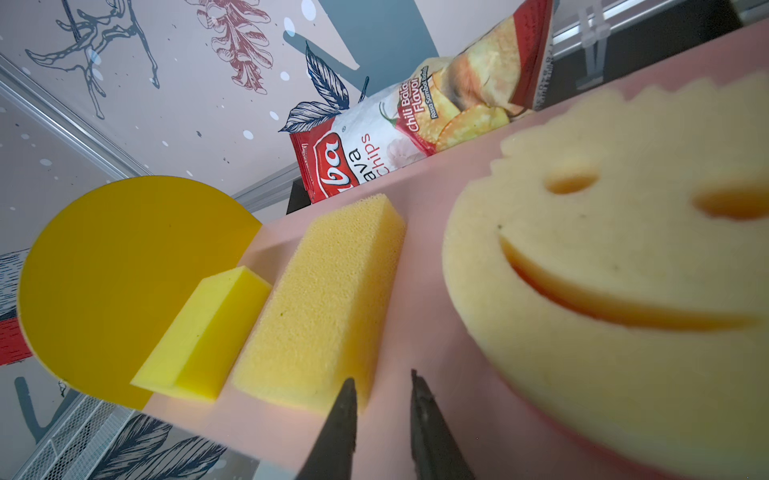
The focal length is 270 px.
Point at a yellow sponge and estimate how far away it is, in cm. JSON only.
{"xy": [313, 342], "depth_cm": 12.2}
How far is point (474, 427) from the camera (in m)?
0.092
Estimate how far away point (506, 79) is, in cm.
17.4
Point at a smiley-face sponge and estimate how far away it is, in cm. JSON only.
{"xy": [607, 242], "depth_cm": 6.7}
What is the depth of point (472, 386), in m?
0.100
